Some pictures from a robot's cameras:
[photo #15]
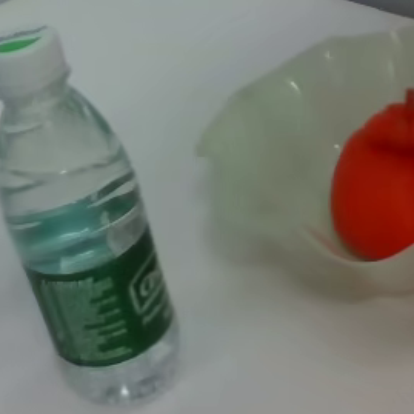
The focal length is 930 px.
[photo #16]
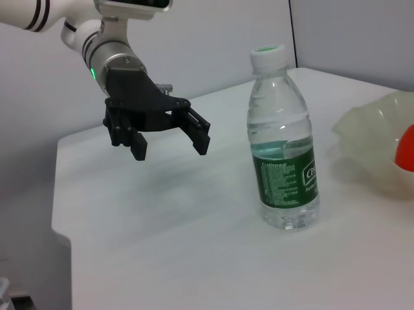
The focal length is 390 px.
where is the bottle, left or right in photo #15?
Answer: left
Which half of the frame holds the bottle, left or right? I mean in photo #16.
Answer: right
